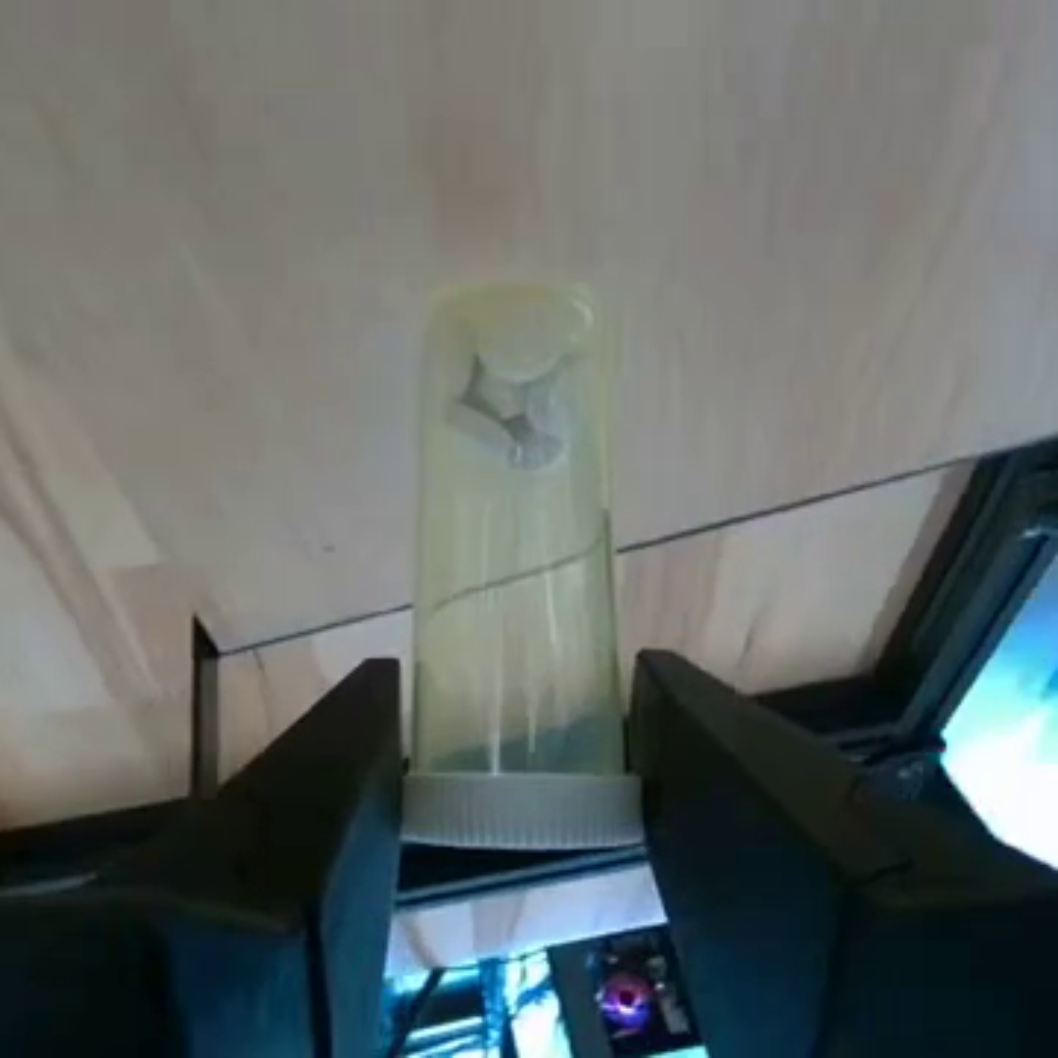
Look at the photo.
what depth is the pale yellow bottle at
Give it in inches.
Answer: 3.7 inches.
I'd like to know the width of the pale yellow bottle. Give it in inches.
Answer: My estimate is 0.8 inches.
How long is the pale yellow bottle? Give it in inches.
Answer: It's about 2.5 inches long.
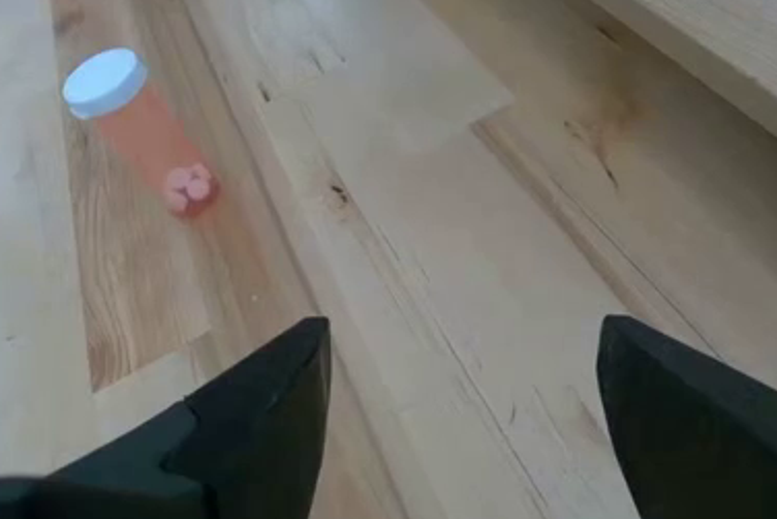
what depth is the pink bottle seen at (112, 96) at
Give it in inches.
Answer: 8.5 inches.
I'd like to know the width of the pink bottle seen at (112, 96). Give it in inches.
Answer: My estimate is 0.9 inches.
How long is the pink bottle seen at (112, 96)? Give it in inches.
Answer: It's about 2.6 inches long.
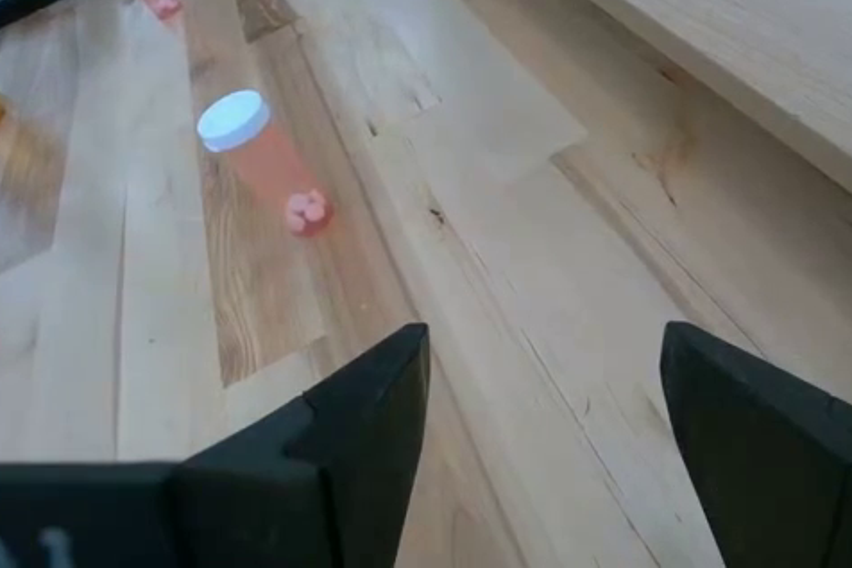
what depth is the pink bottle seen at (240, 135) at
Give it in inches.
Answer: 8.5 inches.
